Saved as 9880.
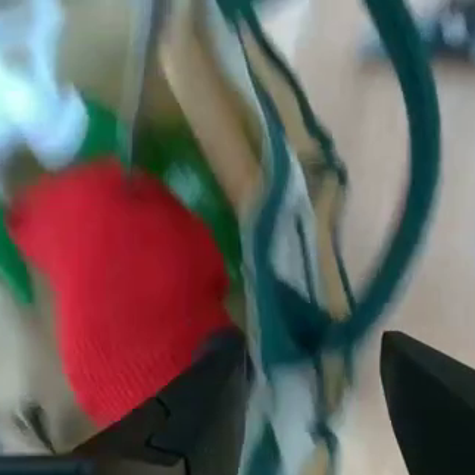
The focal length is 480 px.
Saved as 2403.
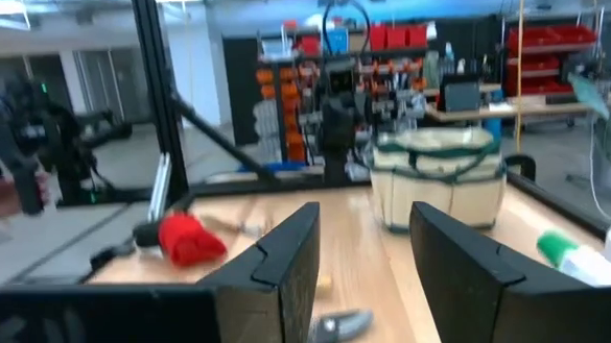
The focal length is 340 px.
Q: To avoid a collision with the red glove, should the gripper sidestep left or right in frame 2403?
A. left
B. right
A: B
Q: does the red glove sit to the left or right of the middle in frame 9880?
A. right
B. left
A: B
